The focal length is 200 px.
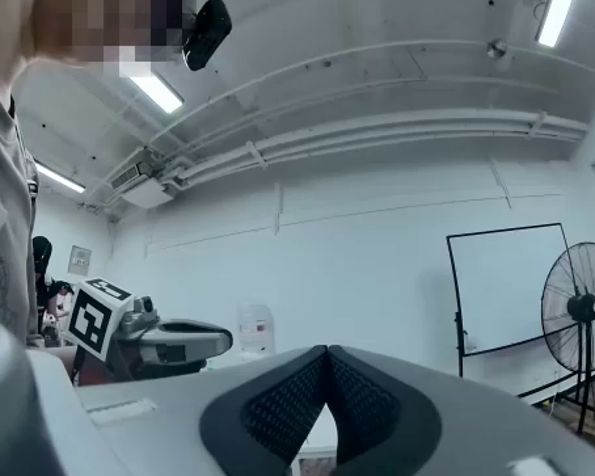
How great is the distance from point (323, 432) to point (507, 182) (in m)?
3.064

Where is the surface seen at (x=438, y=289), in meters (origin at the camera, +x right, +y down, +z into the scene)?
(1.178, 0.428, 1.371)

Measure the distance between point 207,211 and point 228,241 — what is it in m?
0.673

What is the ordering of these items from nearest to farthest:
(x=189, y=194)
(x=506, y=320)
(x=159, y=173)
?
(x=506, y=320), (x=159, y=173), (x=189, y=194)

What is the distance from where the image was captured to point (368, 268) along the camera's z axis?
1668 mm

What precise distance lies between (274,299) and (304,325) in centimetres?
40.2

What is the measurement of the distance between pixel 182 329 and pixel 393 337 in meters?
1.650

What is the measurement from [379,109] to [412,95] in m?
0.460

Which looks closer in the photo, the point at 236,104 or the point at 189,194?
the point at 236,104

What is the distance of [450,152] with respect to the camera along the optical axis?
1.714m

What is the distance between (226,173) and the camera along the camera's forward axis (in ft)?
7.496

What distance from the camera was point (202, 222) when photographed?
105.74 inches

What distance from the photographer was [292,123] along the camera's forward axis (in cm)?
246.1

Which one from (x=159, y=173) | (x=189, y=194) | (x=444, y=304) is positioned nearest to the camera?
(x=444, y=304)

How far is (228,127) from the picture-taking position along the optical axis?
2123 mm

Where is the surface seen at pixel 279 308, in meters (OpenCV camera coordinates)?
(-0.184, 0.683, 1.868)

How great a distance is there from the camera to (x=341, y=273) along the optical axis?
1.750 metres

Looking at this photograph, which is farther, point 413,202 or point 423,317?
point 413,202

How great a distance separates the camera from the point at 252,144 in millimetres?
1830

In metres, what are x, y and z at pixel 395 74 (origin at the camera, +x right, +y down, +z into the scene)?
(1.033, -1.930, 1.754)

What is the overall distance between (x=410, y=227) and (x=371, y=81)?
145.8cm

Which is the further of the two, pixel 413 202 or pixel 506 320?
pixel 413 202

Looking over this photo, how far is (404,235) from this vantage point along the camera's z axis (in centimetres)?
163.4
